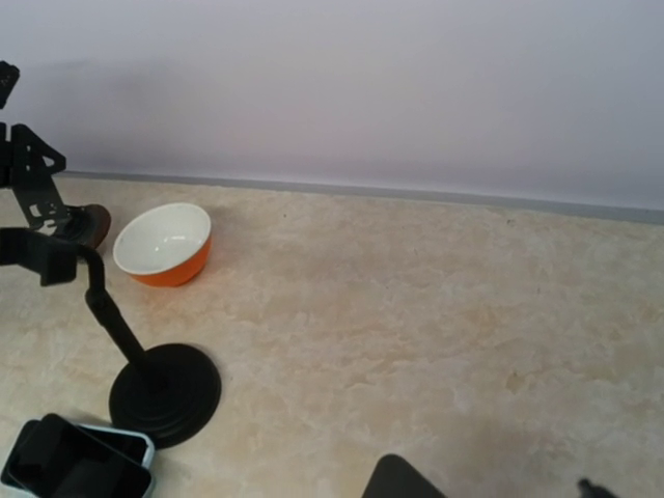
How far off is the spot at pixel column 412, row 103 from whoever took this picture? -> 601 millimeters
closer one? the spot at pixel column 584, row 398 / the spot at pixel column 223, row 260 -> the spot at pixel column 584, row 398
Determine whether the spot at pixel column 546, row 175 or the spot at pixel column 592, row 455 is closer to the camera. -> the spot at pixel column 592, row 455
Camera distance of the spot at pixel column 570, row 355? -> 457 millimeters
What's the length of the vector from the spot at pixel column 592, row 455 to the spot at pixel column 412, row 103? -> 417 millimeters
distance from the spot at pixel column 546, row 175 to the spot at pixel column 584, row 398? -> 292 millimeters
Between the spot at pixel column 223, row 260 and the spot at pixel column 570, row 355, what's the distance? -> 394 millimeters
